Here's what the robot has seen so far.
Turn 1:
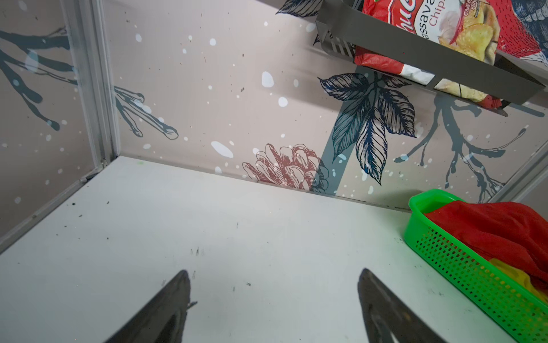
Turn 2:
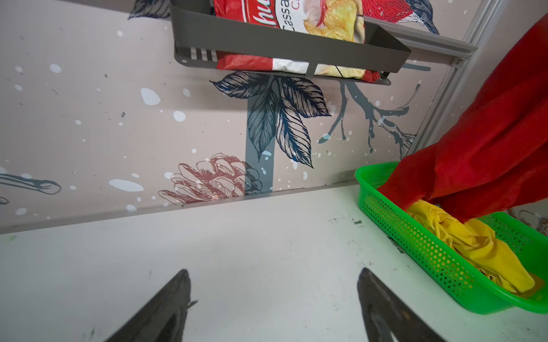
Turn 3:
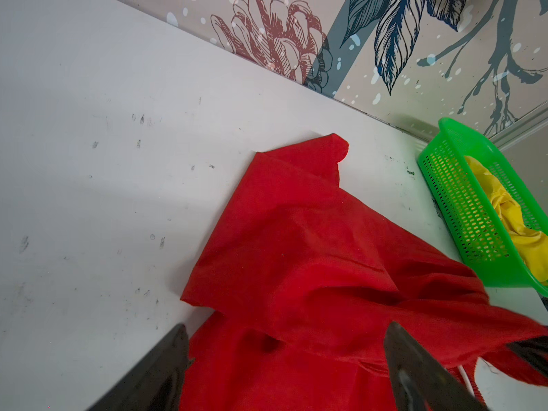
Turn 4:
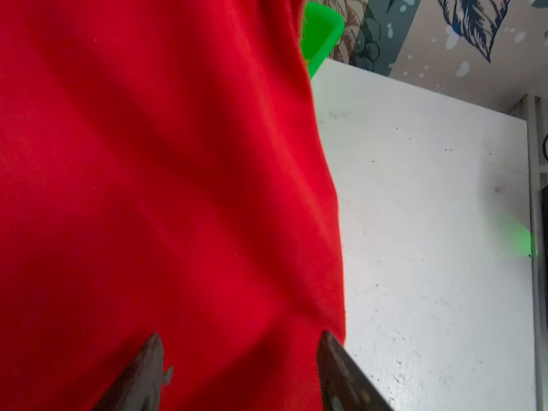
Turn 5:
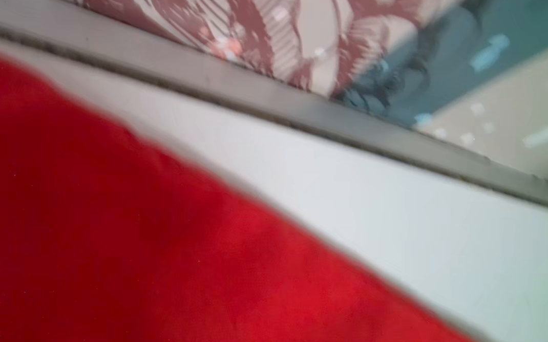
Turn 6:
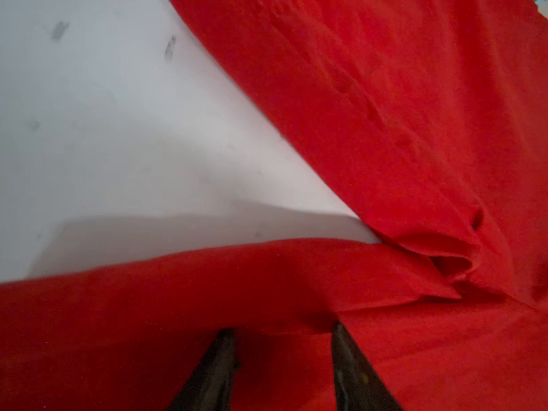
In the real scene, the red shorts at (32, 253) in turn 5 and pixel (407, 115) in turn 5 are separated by 26 cm, point to point.
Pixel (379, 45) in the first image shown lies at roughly 29 cm from the camera.
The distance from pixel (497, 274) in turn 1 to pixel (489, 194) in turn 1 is 47 cm.
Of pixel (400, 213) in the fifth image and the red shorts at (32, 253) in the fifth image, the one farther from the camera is pixel (400, 213) in the fifth image.
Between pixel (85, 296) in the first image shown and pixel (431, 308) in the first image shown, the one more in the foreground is pixel (85, 296) in the first image shown.
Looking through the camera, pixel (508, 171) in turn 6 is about 18 cm away.
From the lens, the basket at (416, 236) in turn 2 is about 41 cm away.
